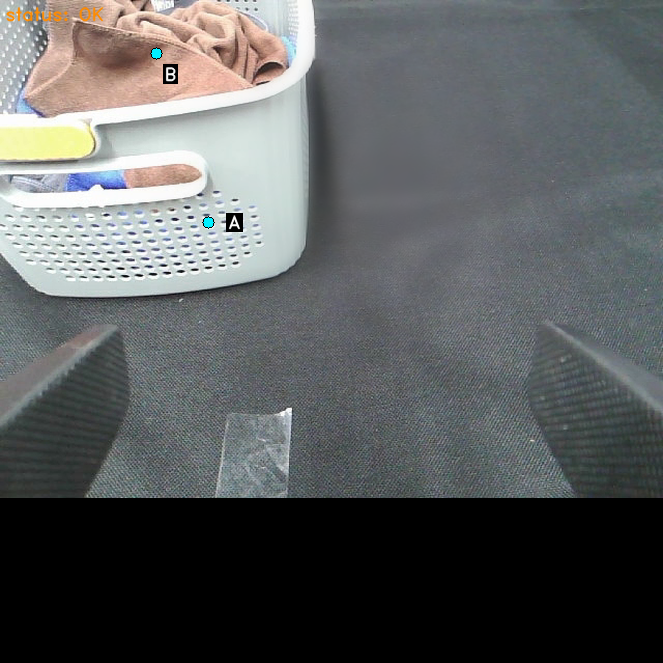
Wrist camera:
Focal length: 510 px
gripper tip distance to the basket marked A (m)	0.240
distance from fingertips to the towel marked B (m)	0.414
